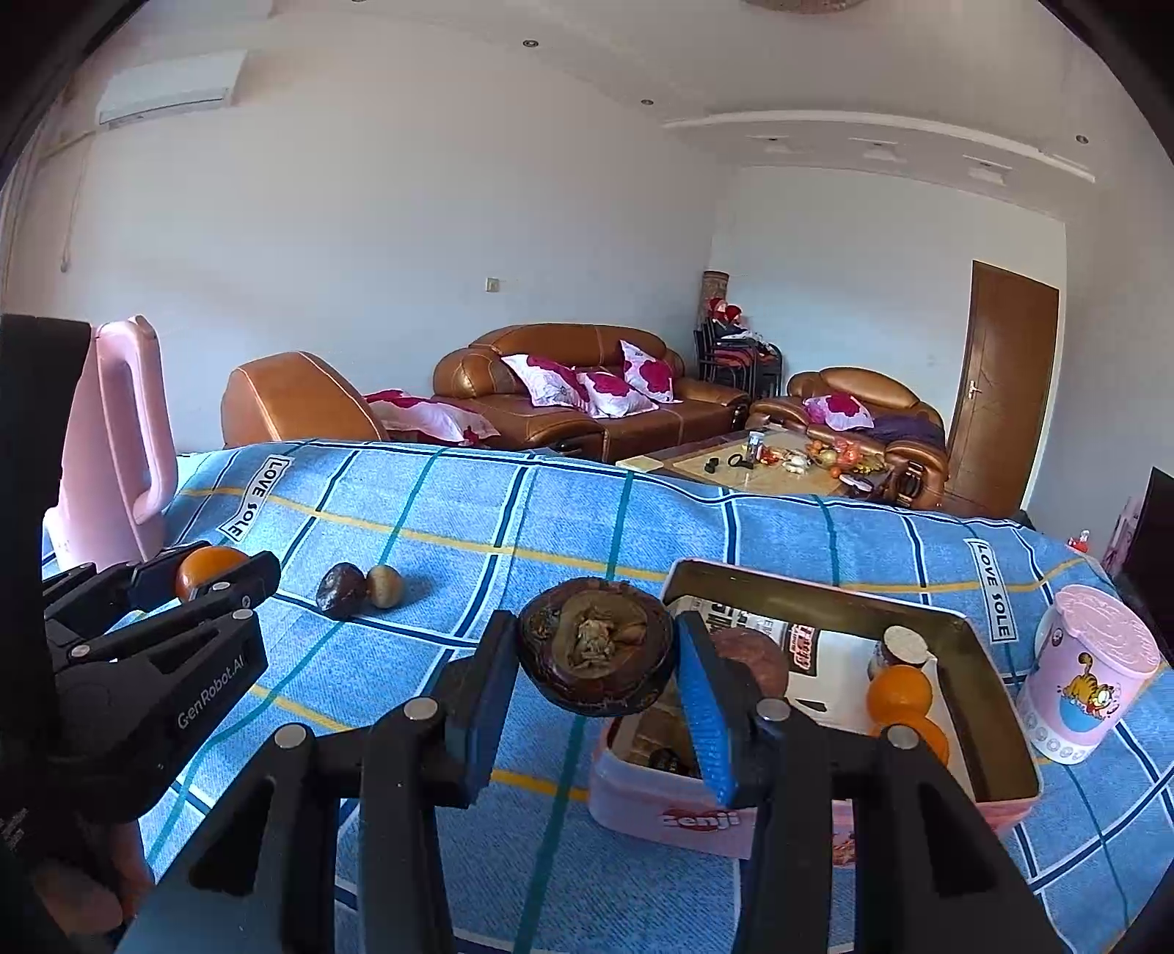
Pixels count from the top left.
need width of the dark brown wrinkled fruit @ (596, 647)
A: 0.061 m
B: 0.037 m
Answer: B
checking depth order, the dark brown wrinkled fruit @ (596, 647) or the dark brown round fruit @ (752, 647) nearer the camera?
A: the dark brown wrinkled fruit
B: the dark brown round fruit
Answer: A
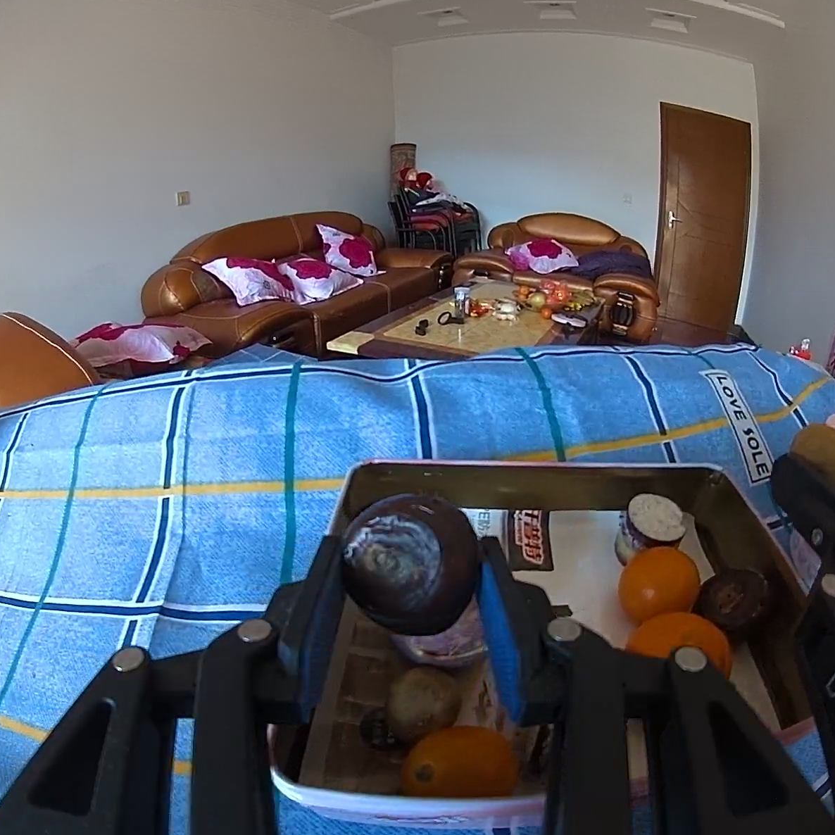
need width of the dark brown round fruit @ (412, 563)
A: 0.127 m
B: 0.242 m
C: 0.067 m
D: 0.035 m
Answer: D
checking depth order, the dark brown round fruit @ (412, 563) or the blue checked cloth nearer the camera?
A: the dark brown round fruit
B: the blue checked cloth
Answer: A
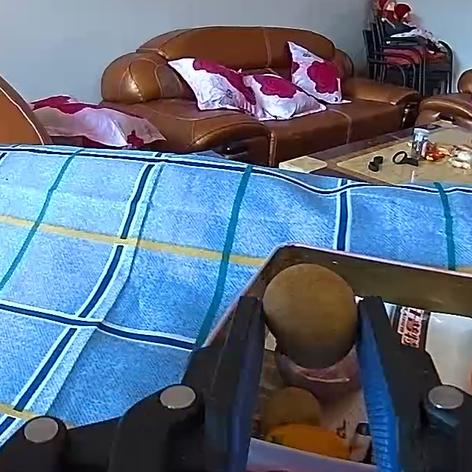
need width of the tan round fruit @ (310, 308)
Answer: 0.023 m
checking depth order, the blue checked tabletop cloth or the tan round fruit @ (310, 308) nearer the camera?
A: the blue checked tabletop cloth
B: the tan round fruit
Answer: B
